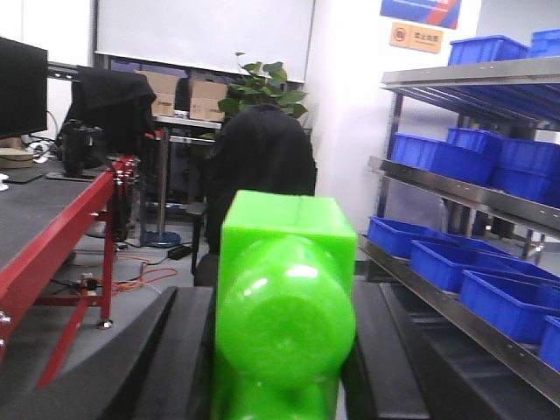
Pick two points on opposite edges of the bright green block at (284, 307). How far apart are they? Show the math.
Actual span ≈ 2.7 cm
Edges: (216, 304), (354, 311)
Apparent span = √((354 - 216)² + (311 - 304)²) = 138 px
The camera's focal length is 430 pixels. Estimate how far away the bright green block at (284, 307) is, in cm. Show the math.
Depth = focal length · actual span / apparent span = 430 · 2.7 / 138 = 8.4 cm
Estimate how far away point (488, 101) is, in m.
2.383
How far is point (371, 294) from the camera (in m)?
0.099
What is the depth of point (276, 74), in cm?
325.7
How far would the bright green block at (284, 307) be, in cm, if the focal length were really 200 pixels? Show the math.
Depth = focal length · actual span / apparent span = 200 · 2.7 / 138 = 3.9 cm
